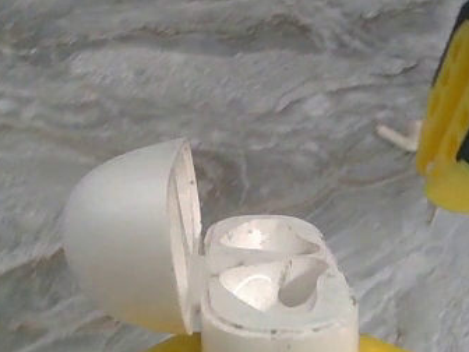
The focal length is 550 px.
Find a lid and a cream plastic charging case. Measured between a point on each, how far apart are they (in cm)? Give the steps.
Lid: at (130, 221), depth ≈ 6.4 cm
Cream plastic charging case: at (264, 291), depth ≈ 7.2 cm
Gap in the image plane ≈ 1.9 cm
Depth gap = 7.2 - 6.4 = 0.8 cm
Distance = √(gap in the image plane² + depth gap²) = √(1.9² + 0.8²) = 2.1 cm
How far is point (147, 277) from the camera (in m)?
0.064
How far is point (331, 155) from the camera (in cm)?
30.3
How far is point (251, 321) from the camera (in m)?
0.063
